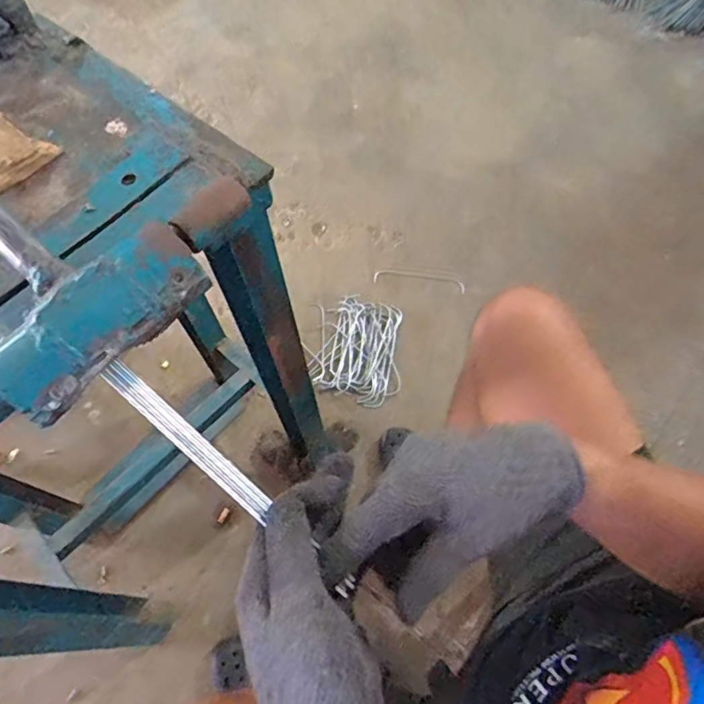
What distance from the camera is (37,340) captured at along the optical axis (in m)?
0.261

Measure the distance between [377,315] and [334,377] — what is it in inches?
6.99

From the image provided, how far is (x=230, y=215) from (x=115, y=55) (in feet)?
5.725

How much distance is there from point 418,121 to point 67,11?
1159 millimetres

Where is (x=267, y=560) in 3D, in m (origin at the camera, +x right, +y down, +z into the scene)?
(-0.048, 0.118, 0.303)

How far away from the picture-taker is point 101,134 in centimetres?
37.7

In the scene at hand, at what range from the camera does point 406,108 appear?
1551 mm

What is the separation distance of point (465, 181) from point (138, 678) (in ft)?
4.822

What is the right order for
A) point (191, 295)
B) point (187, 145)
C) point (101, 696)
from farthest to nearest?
1. point (101, 696)
2. point (187, 145)
3. point (191, 295)

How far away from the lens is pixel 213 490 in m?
0.967

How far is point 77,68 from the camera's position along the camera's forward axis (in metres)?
0.418

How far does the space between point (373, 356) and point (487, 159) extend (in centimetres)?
79.7

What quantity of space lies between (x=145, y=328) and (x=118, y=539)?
31.90 inches

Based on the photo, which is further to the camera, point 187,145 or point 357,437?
point 357,437

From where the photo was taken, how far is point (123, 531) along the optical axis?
3.138ft

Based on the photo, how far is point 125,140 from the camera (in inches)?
14.34

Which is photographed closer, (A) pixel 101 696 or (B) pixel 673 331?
(A) pixel 101 696

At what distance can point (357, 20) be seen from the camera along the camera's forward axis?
1.759 meters

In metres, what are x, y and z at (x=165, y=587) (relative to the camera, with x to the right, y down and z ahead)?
(-0.312, 0.394, 0.892)

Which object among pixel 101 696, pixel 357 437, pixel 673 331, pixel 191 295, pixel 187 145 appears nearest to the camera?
pixel 191 295

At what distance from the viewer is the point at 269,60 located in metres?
1.650

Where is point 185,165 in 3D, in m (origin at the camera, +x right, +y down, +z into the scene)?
(-0.108, -0.121, 0.347)

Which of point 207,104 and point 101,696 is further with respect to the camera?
point 207,104
